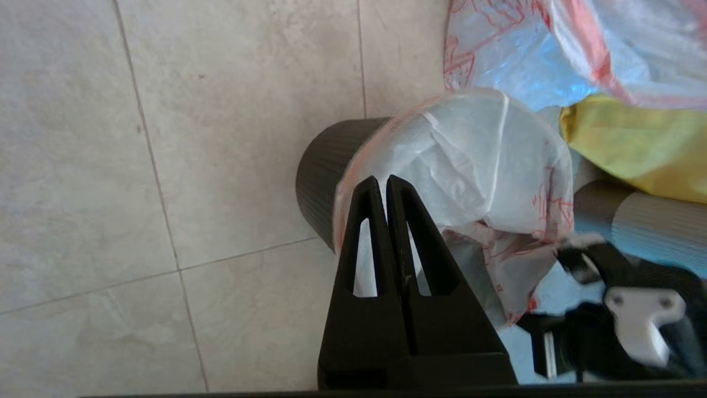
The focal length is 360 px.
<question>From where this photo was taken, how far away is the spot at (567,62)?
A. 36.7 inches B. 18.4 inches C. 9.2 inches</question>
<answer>B</answer>
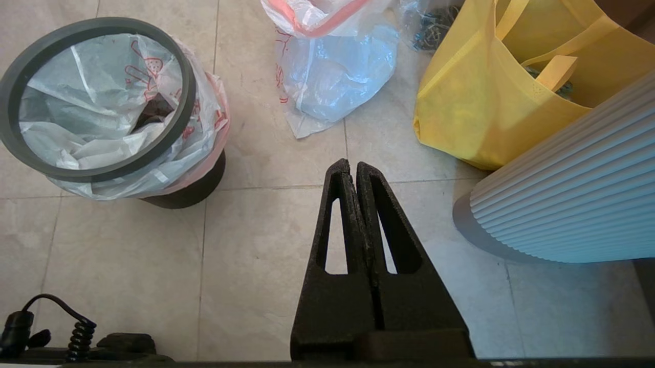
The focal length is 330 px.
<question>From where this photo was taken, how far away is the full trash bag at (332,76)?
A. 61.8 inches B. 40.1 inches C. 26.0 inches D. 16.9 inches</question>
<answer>C</answer>
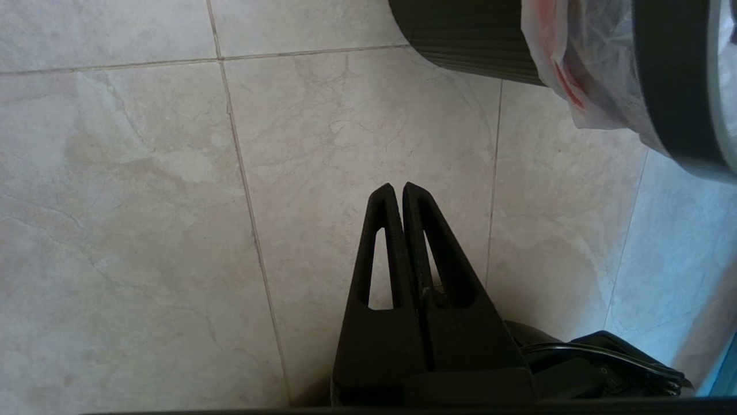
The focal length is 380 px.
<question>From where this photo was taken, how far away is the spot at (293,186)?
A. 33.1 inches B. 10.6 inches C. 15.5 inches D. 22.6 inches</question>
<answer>C</answer>
